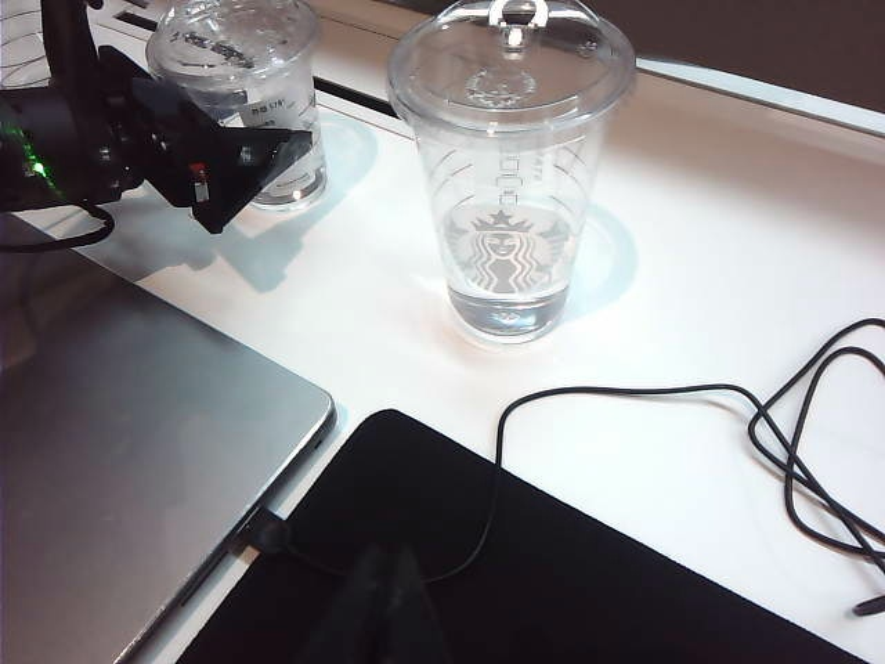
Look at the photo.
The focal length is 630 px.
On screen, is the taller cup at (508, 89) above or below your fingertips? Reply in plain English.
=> In the shot, the taller cup at (508, 89) is above the fingertips.
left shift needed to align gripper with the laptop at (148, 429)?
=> Yes
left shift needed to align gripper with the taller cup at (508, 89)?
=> No
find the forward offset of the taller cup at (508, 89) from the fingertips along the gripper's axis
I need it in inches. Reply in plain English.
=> The taller cup at (508, 89) lies ahead of the gripper tips, along the gripper axis, by 7.2 in.
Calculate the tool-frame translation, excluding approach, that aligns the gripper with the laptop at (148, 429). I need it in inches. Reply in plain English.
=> The in-plane displacement from the gripper axis to the laptop at (148, 429) amounts to 5.4 in to the left and 4.5 in down.
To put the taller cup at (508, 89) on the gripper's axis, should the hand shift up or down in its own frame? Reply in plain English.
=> To aim directly at the taller cup at (508, 89), the end effector must shift, in its own frame, up.
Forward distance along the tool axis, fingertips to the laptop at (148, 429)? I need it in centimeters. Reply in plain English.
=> Moving straight along its axis, the tool tip reaches the level of the laptop at (148, 429) after 16.5 cm.
